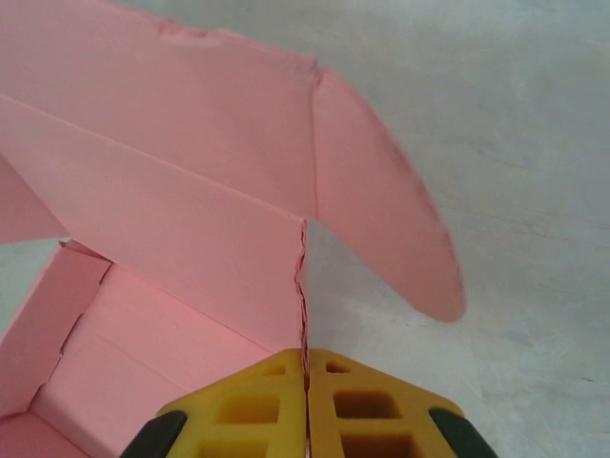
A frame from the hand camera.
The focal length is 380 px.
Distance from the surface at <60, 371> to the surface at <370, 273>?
about 19.4 centimeters
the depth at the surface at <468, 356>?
about 19.4 centimeters
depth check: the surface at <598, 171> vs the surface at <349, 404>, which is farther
the surface at <598, 171>
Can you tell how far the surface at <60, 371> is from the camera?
about 22.3 centimeters
